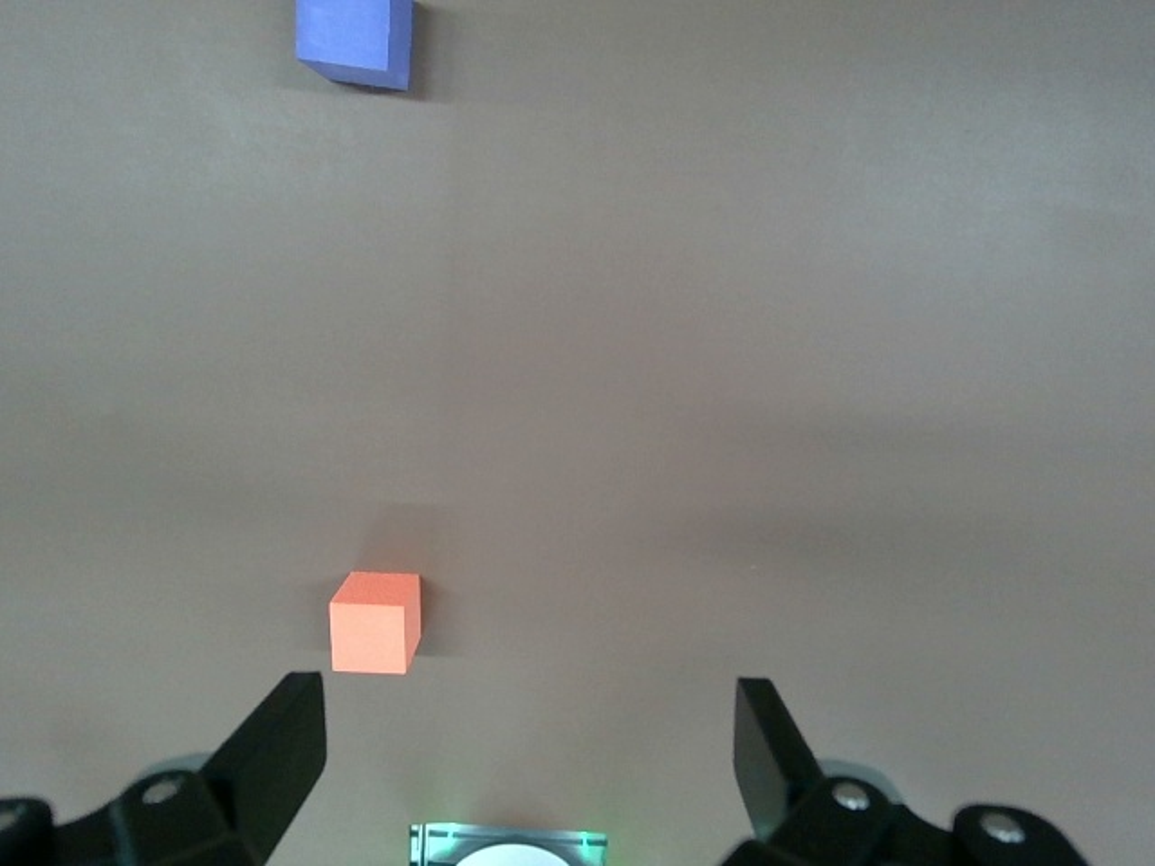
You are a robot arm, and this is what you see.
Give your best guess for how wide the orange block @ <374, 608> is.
Approx. 7.1 centimetres.
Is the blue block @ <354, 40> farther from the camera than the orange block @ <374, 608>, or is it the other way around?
The orange block.
